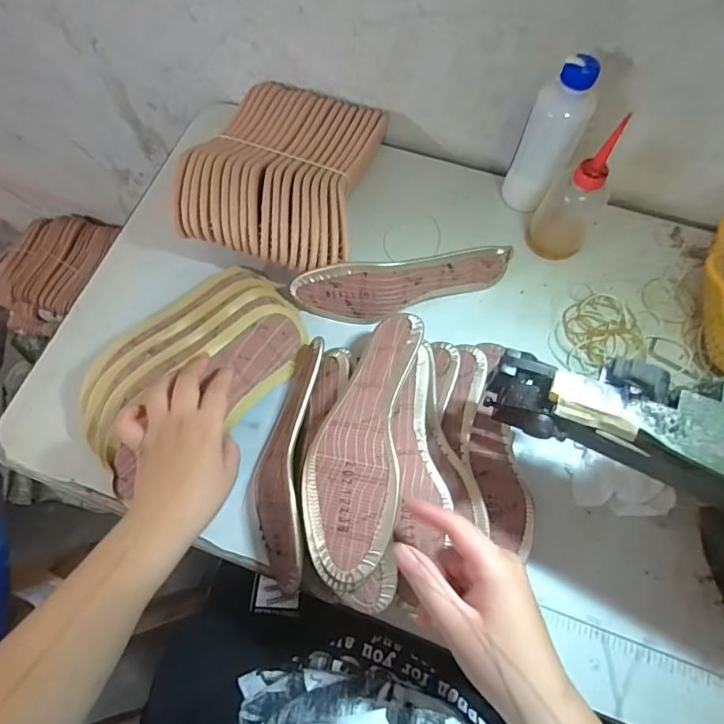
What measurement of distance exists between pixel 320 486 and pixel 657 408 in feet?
0.818

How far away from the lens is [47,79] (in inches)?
29.38

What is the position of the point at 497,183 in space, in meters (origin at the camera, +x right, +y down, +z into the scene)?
(0.168, -0.221, 0.590)

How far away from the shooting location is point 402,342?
0.443 meters

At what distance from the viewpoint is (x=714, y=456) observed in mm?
293

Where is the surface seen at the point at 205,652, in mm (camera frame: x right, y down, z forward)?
(-153, 284, 463)

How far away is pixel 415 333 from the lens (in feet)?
1.458

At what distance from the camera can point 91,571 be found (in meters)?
0.355

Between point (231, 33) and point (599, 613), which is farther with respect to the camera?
point (231, 33)

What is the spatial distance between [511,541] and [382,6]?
52.6 cm

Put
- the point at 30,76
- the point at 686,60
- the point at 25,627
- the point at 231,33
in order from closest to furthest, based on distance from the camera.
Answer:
the point at 25,627, the point at 686,60, the point at 231,33, the point at 30,76

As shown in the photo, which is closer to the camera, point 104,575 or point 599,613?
point 104,575

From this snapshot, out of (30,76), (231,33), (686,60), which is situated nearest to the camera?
(686,60)

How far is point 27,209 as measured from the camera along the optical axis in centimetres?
127.8

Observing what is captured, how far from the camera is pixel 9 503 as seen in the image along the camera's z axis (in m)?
1.185

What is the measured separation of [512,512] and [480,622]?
0.153 meters

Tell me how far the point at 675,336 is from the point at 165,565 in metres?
0.544

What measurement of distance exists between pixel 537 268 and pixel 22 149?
1015 millimetres

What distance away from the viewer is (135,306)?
552 millimetres

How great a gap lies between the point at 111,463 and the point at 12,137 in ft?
2.709

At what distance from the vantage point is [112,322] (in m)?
0.547

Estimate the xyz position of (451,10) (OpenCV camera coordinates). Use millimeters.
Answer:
(86, -337, 456)

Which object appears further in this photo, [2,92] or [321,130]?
[2,92]
